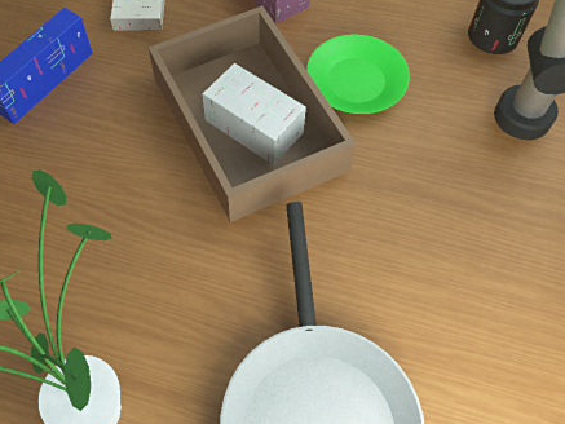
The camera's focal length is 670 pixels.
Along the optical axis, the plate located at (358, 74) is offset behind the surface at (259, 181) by 18.5 centimetres.
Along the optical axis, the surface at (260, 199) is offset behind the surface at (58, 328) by 32.0 centimetres.
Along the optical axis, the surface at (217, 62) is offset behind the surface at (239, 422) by 27.9 centimetres.
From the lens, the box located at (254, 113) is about 97.6 centimetres away.
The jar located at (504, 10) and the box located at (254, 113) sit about 42.6 centimetres from each other.
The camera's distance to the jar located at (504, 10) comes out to 105.0 centimetres.
